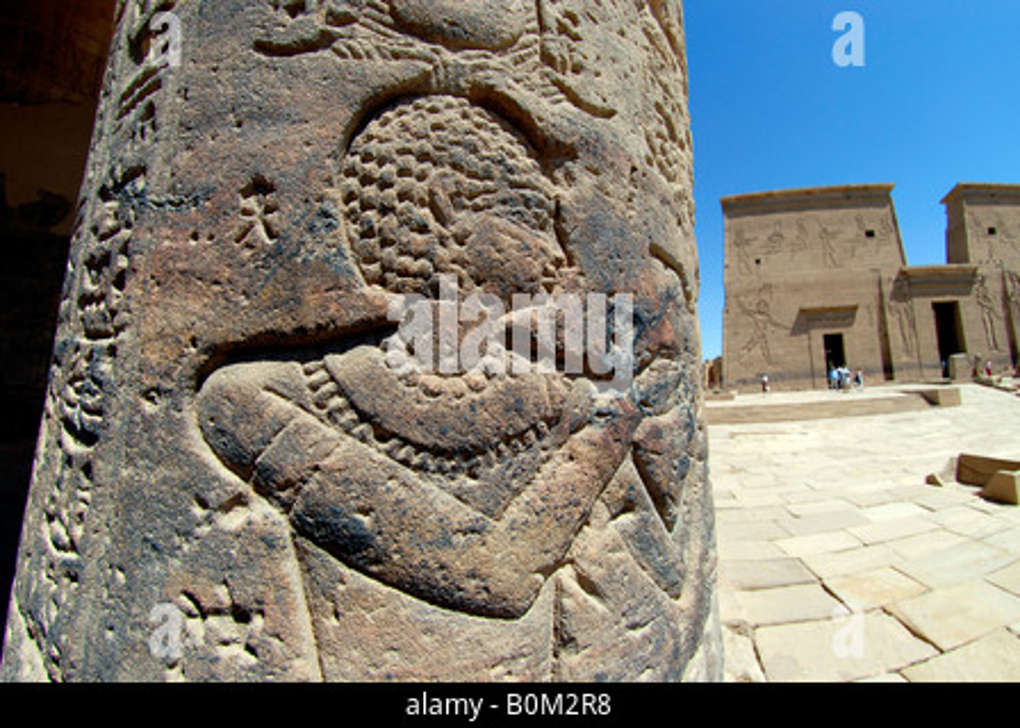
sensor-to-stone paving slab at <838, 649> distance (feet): 7.9
